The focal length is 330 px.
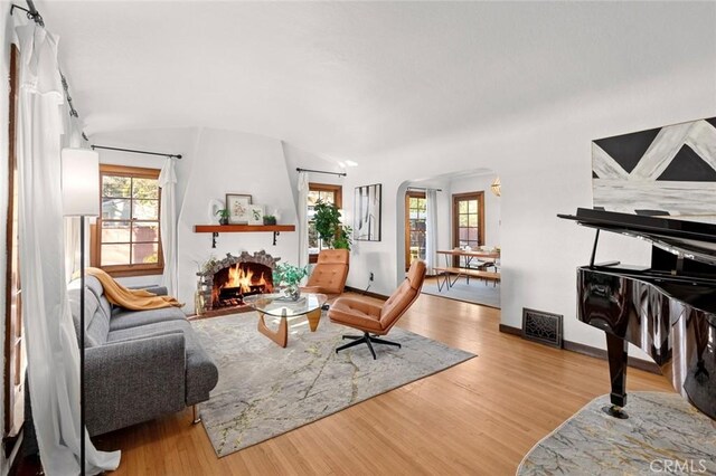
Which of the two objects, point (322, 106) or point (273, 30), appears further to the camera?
point (322, 106)

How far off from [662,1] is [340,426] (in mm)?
3368

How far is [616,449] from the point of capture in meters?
1.97

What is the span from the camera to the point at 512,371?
3.05m

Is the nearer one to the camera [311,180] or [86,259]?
[86,259]

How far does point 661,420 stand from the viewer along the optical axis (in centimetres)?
225

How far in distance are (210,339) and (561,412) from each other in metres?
3.56

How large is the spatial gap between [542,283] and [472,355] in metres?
1.23

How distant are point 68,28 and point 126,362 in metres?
2.43

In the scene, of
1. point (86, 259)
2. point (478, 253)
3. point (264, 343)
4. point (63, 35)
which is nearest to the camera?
point (63, 35)

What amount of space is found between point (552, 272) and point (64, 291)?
4.28m

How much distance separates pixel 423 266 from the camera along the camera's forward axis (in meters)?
3.39

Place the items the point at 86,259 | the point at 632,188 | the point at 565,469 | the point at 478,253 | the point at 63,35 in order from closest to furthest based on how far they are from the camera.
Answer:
the point at 565,469 → the point at 63,35 → the point at 632,188 → the point at 86,259 → the point at 478,253

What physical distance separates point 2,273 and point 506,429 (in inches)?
118

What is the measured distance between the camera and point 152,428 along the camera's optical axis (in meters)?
2.18

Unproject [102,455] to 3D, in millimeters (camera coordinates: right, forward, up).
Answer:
(-1411, 1812, -1201)

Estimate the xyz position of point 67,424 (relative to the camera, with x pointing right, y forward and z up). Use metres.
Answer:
(-1.55, 1.75, -1.00)

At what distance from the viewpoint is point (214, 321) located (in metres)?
4.67

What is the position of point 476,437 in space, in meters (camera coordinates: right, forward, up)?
(0.75, 2.09, -1.27)

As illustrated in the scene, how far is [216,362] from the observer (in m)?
3.25

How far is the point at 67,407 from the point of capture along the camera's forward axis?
68.9 inches

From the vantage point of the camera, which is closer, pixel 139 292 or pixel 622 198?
pixel 622 198

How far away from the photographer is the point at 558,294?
364 cm
